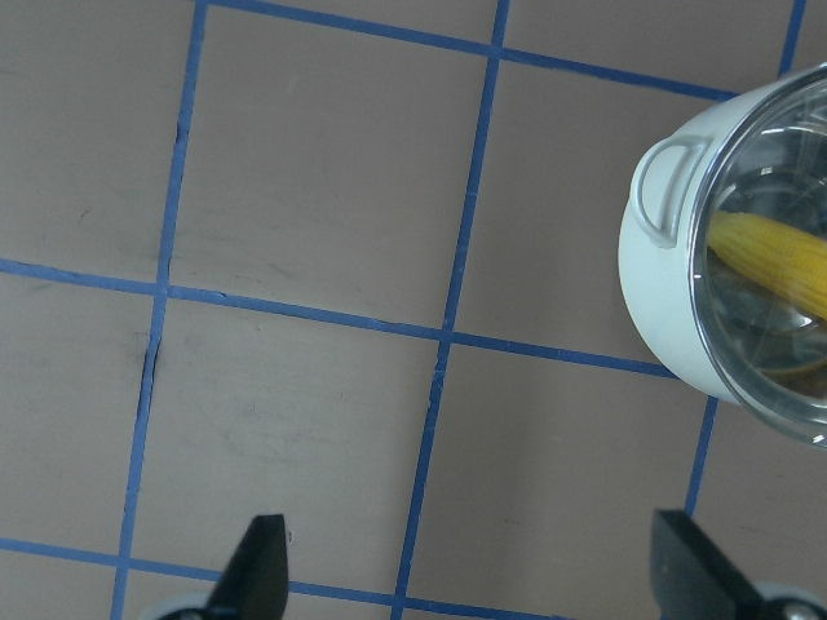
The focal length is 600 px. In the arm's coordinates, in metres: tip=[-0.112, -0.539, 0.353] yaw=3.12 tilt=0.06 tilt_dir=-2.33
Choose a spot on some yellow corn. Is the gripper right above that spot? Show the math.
Yellow corn: pixel (770, 252)
Going straight down, the gripper lands at: (416, 353)
Gap right in the image ~ 0.250 m
Gap up in the image ~ 0.081 m
Image right, in the arm's axes = (cos(yaw), sin(yaw)) = (cos(3.12), sin(3.12)) = (-1.000, 0.022)
Image up, in the arm's axes = (-sin(yaw), cos(yaw)) = (-0.022, -1.000)
Move = gap right * image right + gap up * image up = 0.250 * (-1.000, 0.022) + 0.081 * (-0.022, -1.000) = (-0.252, -0.075) m
Goal = tip + move = (-0.112, -0.539) + (-0.252, -0.075) = (-0.364, -0.614) m
Distance to move = sqrt((-0.252)**2 + (-0.075)**2) = 0.263 m
Lined up (within 0.02 m)? 0.263 >= 0.02, so no
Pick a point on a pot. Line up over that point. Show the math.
Pot: pixel (676, 284)
Going straight down, the gripper lands at: (416, 353)
Gap right in the image ~ 0.170 m
Gap up in the image ~ 0.059 m
Image right, in the arm's axes = (cos(yaw), sin(yaw)) = (cos(3.12), sin(3.12)) = (-1.000, 0.022)
Image up, in the arm's axes = (-sin(yaw), cos(yaw)) = (-0.022, -1.000)
Move = gap right * image right + gap up * image up = 0.170 * (-1.000, 0.022) + 0.059 * (-0.022, -1.000) = (-0.171, -0.055) m
Goal = tip + move = (-0.112, -0.539) + (-0.171, -0.055) = (-0.283, -0.594) m
Distance to move = sqrt((-0.171)**2 + (-0.055)**2) = 0.180 m
Lined up to begin with (within 0.02 m)? 0.180 >= 0.02, so no
